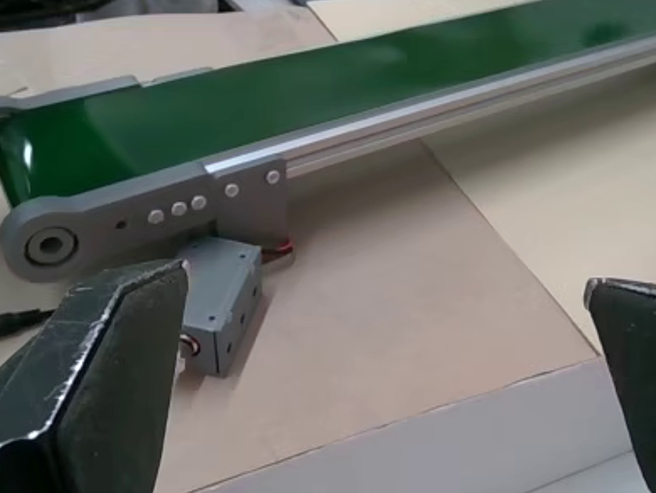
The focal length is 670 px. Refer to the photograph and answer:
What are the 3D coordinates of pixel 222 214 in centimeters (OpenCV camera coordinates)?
(-5.1, -1.6, 32.5)

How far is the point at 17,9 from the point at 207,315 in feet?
0.52

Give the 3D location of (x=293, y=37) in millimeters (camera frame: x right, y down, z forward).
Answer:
(-30, -184, 587)

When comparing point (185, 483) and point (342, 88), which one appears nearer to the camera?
point (185, 483)

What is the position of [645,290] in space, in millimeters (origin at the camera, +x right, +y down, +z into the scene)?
(43, 6, 89)

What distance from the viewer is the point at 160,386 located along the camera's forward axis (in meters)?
0.09

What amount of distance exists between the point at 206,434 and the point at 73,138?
0.512ft

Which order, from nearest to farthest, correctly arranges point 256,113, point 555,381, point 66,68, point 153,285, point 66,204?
point 153,285 → point 555,381 → point 66,204 → point 256,113 → point 66,68

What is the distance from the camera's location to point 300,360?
311 mm

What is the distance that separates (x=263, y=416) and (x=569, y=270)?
19.4 cm

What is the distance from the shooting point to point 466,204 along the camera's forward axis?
412 mm

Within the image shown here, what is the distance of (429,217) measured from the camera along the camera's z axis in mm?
400

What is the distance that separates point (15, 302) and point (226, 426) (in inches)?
5.17

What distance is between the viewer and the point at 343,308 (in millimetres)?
339

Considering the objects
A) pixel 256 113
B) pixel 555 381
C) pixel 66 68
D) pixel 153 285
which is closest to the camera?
pixel 153 285

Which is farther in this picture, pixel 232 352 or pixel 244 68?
pixel 244 68

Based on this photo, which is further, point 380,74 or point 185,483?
point 380,74

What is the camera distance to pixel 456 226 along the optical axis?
1.299ft

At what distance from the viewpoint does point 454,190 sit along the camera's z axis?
42.1 cm

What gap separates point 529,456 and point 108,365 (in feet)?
0.70

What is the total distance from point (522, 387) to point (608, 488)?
8.4 centimetres

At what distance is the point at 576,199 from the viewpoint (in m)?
0.42

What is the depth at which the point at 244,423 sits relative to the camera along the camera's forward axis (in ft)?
0.93
